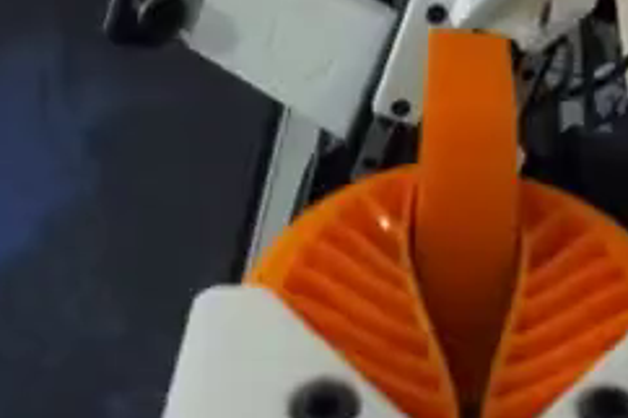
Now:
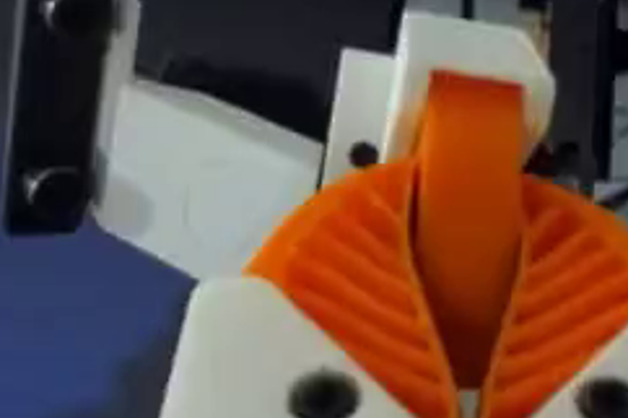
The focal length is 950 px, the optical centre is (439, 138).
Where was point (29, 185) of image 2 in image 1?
[139, 6]
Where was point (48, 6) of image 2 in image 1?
out of view
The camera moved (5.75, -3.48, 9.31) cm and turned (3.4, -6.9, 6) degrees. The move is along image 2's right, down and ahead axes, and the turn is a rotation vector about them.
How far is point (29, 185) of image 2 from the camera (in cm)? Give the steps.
In image 1: (139, 6)
Lens distortion: small
Corrected for the turn = (139, 6) rotated by (-3.4, 6.9, -6) degrees = (253, 91)
Parallax in x = 253 - 29 = 224 px
Pixels from centre = 253 - 439 = -186 px
Depth = (focal length * move right - pixels from centre * move ahead) / parallax = (950 * 5.75 - (-186) * 9.31) / 224 = (5462.5 - (-1731.66)) / 224 = 7194.16 / 224 = 32.1 cm
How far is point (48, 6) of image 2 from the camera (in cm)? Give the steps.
In image 1: out of view, so can't triangulate
Depth ≈ 30.4 cm
